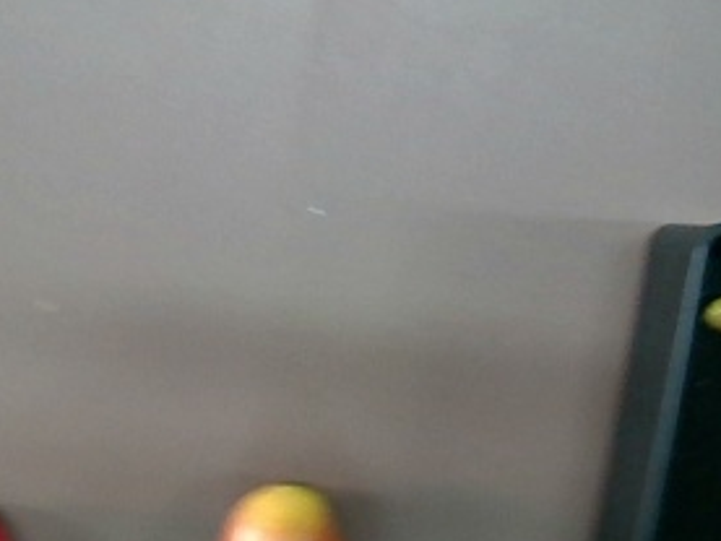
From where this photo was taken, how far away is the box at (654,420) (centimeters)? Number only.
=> 44.0
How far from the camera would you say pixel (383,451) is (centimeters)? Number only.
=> 52.8
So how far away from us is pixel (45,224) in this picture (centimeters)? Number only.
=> 50.8
